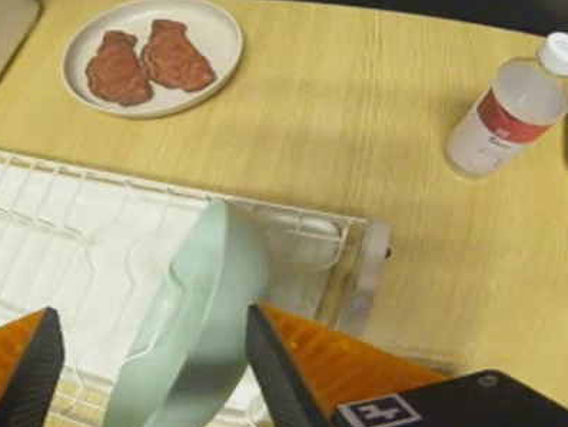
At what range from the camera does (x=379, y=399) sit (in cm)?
9.4

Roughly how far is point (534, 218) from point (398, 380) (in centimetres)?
34.7

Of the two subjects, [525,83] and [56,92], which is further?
[56,92]

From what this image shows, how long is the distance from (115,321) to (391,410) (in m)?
0.323

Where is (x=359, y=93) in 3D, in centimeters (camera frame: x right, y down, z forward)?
(7.7, -12.6, 43.4)

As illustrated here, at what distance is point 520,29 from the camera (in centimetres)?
47.5

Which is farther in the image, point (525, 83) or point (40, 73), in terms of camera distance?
point (40, 73)

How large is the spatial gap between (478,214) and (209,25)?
1.126 ft

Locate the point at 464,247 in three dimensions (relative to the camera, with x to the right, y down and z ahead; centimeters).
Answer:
(15.7, 3.6, 38.4)

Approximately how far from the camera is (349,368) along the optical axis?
0.375 ft

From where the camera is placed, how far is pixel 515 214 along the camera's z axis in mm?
390

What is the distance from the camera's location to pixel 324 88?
0.438 metres

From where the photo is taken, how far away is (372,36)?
457mm

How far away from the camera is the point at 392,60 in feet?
1.461

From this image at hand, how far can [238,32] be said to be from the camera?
1.419ft

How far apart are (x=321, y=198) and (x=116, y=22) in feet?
1.051

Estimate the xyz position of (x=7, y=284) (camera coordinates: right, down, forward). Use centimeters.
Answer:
(-24.6, 8.3, 37.3)

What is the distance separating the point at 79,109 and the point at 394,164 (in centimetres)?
31.8

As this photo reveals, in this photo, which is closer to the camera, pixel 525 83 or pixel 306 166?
pixel 525 83

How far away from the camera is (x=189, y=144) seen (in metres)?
0.421

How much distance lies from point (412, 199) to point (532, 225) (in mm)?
123
